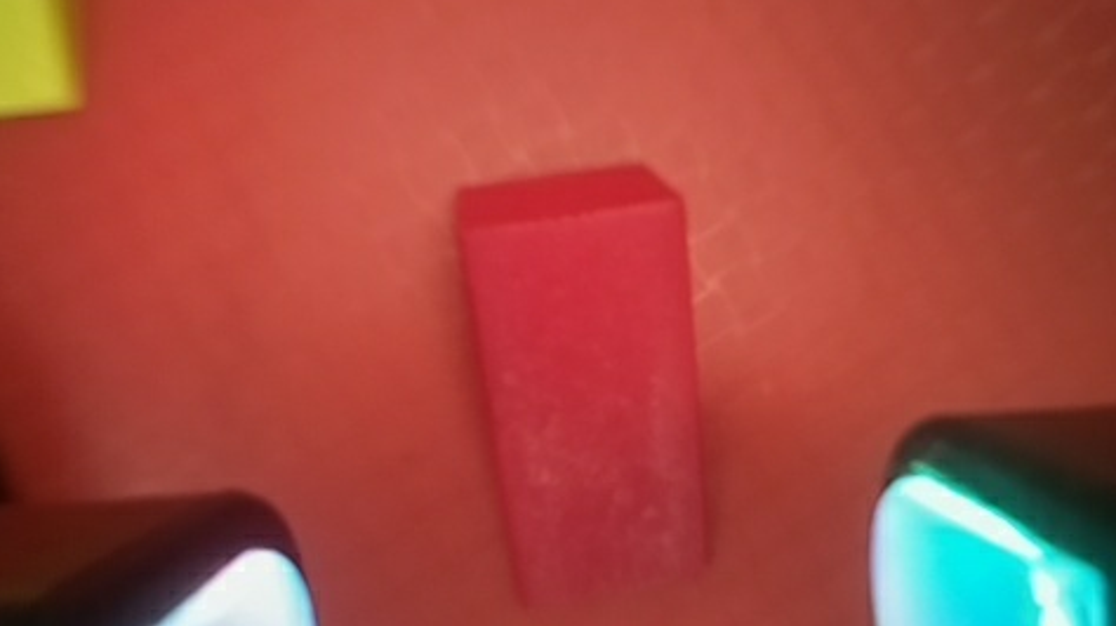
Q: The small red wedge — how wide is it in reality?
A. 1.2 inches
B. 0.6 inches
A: A
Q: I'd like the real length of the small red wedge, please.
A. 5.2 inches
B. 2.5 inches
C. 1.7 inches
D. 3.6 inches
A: B
